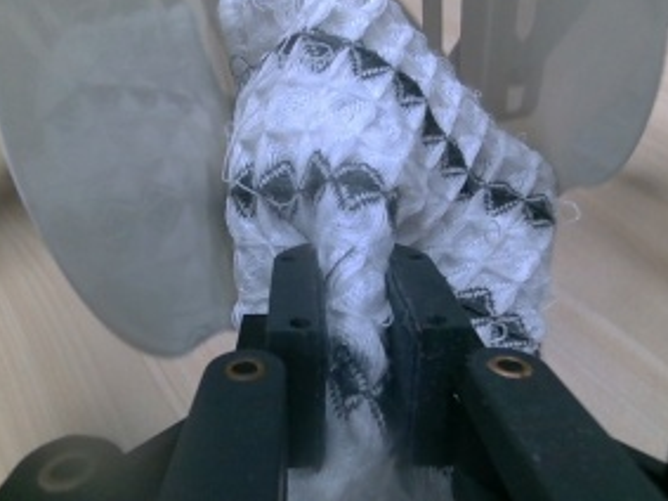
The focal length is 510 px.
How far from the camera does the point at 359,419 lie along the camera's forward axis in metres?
0.085

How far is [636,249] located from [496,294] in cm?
14.0

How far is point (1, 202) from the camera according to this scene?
0.970ft

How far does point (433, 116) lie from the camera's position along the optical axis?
118 mm

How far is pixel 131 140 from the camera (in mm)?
127

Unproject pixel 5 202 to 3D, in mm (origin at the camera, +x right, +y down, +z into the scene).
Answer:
(-197, -29, 295)

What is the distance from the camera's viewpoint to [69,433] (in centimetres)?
20.5

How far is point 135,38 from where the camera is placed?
12.8 centimetres

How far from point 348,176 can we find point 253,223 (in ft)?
0.092

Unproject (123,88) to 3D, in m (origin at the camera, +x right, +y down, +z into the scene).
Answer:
(-0.054, -0.041, 0.128)

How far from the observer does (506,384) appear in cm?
6.6

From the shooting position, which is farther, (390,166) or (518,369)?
(390,166)

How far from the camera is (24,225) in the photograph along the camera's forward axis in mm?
280

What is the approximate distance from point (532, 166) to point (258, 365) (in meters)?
0.082

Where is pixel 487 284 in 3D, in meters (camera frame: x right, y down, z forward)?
(0.030, 0.007, 0.101)

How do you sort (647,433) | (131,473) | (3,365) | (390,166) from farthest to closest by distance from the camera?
1. (3,365)
2. (647,433)
3. (390,166)
4. (131,473)

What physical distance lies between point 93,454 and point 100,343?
18.9 centimetres

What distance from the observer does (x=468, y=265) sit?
0.105 meters

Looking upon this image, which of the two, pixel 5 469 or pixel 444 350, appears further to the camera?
pixel 5 469

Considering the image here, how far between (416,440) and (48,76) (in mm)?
112

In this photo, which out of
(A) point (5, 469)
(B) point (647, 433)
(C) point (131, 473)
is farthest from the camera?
(A) point (5, 469)

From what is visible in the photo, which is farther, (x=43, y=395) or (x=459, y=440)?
(x=43, y=395)

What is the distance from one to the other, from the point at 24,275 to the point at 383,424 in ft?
0.799
